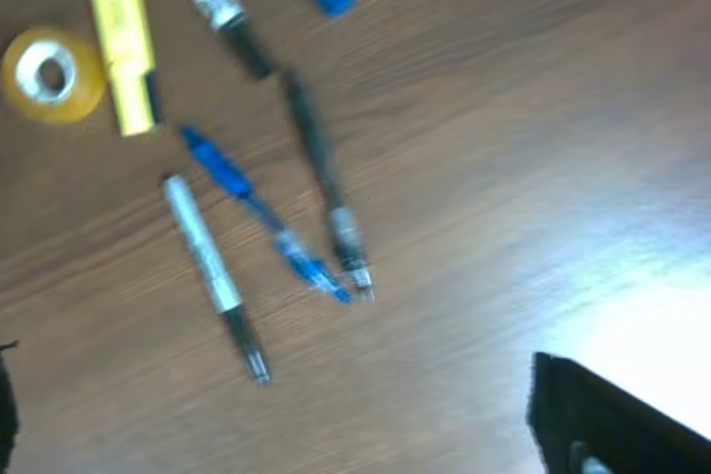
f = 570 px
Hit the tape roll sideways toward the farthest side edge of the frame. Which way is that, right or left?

right

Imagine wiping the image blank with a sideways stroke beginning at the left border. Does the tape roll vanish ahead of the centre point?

yes

